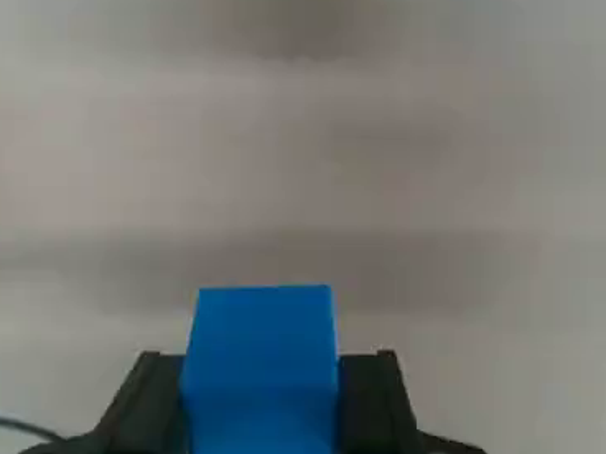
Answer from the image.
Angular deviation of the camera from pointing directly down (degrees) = 28
